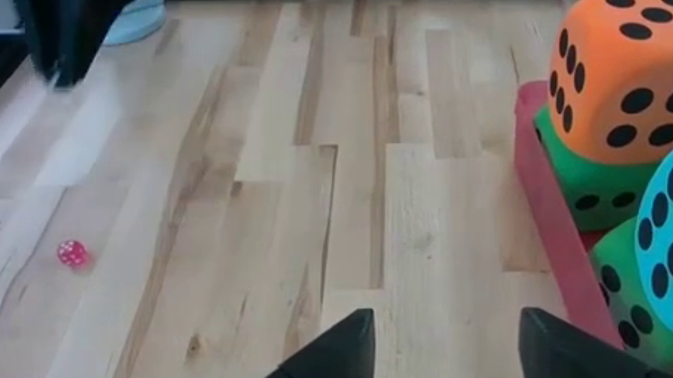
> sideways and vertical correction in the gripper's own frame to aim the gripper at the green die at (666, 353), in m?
In the end effector's frame, pointing the fingers straight at the green die at (666, 353) calls for a shift of 0.129 meters to the right and 0.088 meters down.
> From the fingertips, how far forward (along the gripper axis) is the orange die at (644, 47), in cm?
17.0 centimeters or so.
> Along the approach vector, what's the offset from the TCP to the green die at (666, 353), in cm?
Roughly 12.3 centimeters ahead of the tips.
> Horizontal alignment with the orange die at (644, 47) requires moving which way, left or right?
Should be right.
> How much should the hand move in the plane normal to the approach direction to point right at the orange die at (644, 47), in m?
Aligning the claw with the orange die at (644, 47) in the gripper frame takes 0.113 meters to the right and 0.066 meters up.
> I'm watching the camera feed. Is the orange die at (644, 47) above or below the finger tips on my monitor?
The orange die at (644, 47) appears above the finger tips in the frame.
